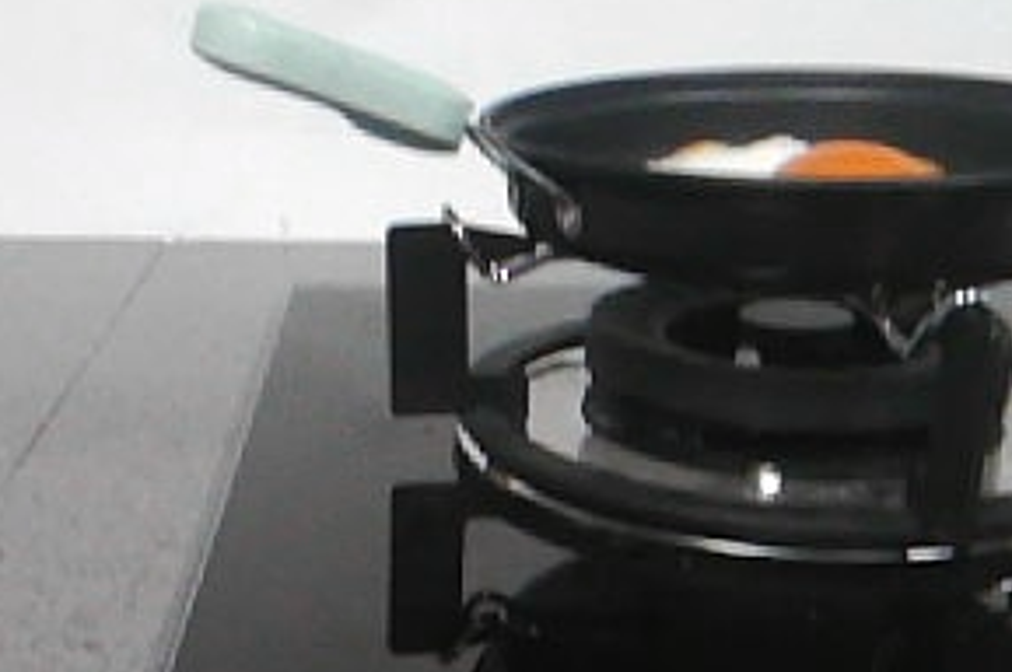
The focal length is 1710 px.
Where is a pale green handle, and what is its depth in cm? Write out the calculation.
Position in the image: (330, 68)
Edge pixels: (193, 27), (469, 130)
Apparent size = sqrt((469 - 193)**2 + (130 - 27)**2) = 295 px
Actual size ~ 6.2 cm
Depth = focal length * actual size / apparent size = 1710 * 6.2 / 295 = 35.9 cm
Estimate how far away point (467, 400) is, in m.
0.448
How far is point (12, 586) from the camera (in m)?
0.391
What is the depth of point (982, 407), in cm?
38.9
